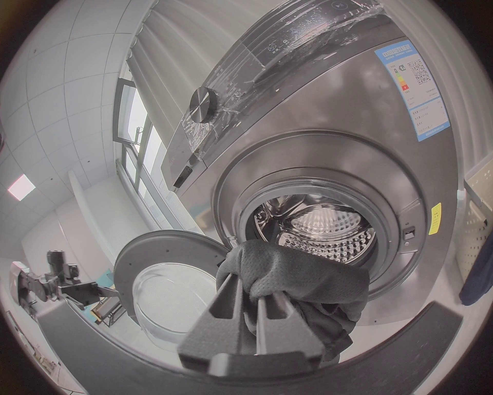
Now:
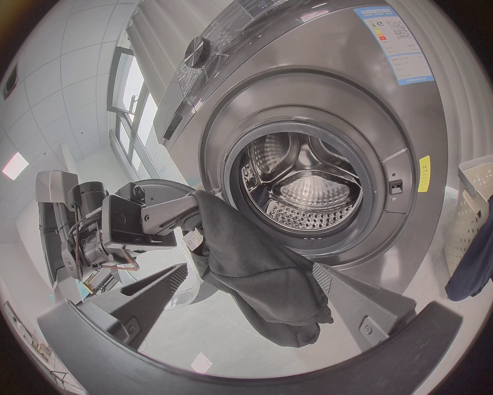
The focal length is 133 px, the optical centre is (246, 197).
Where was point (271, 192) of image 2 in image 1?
[282, 225]
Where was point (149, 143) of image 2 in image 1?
[155, 172]
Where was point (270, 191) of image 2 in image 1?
[281, 224]
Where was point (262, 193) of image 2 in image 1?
[273, 228]
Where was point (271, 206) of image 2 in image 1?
[283, 238]
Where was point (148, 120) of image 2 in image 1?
[153, 150]
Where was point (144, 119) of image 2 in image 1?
[149, 149]
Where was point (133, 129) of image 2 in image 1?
[139, 159]
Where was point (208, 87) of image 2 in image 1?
[219, 145]
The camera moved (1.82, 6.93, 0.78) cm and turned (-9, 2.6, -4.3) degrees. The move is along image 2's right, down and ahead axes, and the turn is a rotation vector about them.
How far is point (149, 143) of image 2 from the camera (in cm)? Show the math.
Same point in image 1: (155, 172)
Lens distortion: too large to triangulate
Estimated depth ≈ 186.2 cm
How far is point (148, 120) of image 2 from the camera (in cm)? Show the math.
Same point in image 1: (153, 150)
Lens distortion: too large to triangulate
Estimated depth ≈ 154.8 cm
